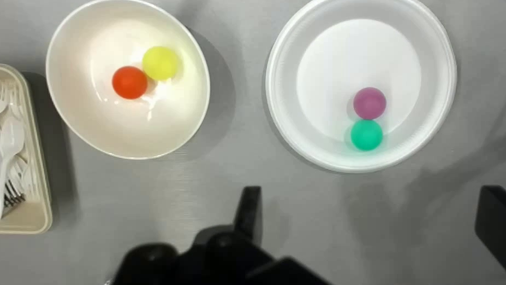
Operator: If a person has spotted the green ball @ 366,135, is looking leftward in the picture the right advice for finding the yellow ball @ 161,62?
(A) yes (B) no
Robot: A
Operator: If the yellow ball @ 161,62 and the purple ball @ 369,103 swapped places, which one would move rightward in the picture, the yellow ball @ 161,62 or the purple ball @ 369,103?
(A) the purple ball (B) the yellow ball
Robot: B
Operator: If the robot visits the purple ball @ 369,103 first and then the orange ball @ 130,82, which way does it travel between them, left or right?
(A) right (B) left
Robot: B
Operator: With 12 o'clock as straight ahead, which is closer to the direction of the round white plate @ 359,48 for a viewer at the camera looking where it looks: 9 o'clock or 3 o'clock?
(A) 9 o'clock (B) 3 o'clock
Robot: B
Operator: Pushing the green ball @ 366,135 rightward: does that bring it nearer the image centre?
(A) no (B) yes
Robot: A
